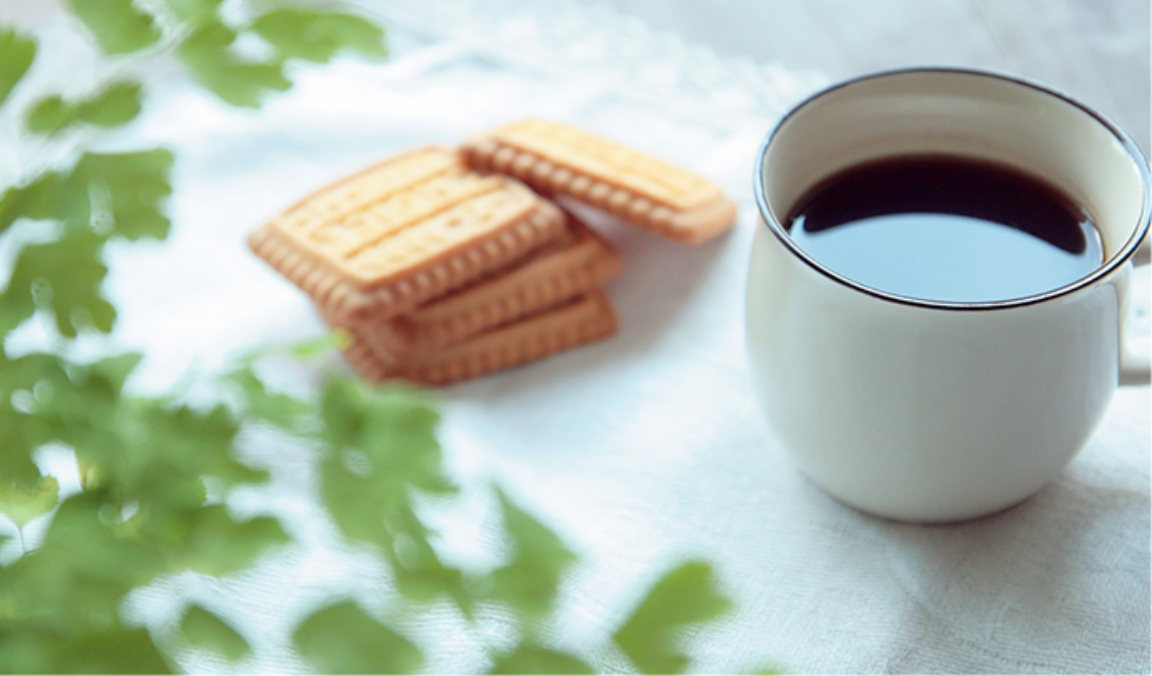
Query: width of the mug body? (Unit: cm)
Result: 8.6 cm
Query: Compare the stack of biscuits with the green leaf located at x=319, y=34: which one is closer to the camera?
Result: the green leaf
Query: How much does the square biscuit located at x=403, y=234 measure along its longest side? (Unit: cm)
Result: 6.9 cm
